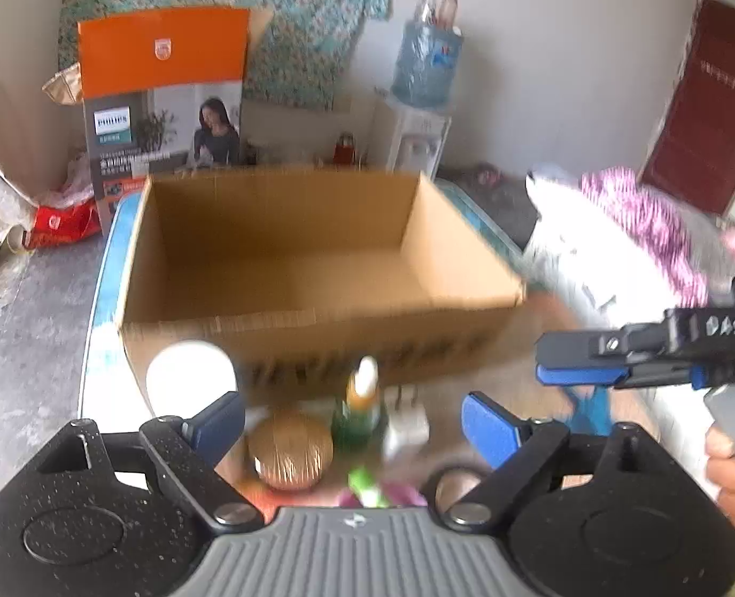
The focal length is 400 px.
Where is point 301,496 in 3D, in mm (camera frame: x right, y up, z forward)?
(-47, -143, 262)

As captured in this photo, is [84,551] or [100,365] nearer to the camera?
[84,551]

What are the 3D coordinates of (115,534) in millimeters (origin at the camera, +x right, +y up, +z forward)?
(-41, -39, 47)

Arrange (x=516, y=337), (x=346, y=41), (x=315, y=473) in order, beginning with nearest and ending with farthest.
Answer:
(x=315, y=473) < (x=516, y=337) < (x=346, y=41)

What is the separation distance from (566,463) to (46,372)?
42.09 inches

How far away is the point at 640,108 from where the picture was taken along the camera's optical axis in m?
2.09

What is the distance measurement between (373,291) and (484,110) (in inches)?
72.17

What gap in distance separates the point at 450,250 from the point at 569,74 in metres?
2.16

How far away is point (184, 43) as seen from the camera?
2.506ft

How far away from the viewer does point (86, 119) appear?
76.6cm

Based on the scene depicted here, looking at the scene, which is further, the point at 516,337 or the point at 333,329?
the point at 516,337

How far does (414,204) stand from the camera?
1.574 feet

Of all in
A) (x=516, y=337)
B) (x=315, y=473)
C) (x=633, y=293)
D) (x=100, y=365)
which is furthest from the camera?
(x=633, y=293)

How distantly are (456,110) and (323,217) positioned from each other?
170.9 cm

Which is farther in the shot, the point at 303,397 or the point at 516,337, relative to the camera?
the point at 516,337

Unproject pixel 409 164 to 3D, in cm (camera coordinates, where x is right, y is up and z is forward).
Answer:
(19.5, 61.0, 174.6)

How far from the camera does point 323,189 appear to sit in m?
0.43

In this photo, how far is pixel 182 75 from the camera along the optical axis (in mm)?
823

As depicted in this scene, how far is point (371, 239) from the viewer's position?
49.6cm

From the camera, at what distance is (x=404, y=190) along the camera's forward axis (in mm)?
466

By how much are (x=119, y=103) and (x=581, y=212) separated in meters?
1.09

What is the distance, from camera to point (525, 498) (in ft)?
0.22

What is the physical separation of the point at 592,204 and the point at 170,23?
1.02 metres
